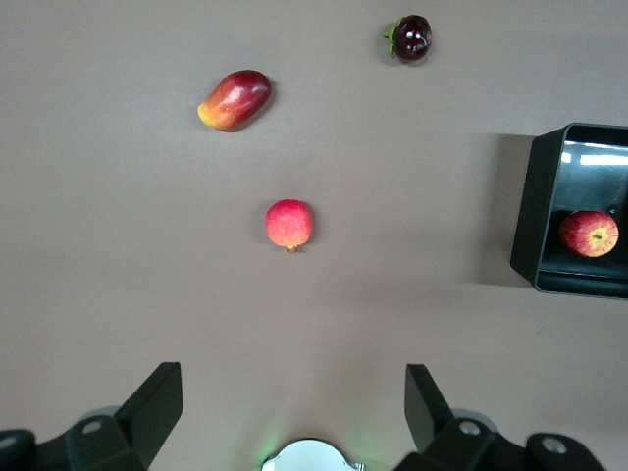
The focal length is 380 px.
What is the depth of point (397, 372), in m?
0.699
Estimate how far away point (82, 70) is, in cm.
62.5
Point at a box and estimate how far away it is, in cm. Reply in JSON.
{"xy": [579, 161], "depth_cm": 61.5}
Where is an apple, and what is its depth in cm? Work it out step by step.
Position in the image: (590, 233)
Edge pixels: (588, 210), (588, 256)
Size in the image = 256 - 210 = 46 px
Physical size: about 7.1 cm
Distance = focal length * physical size / size in the image = 380 * 7.1 / 46 = 58.7 cm
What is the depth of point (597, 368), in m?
0.679
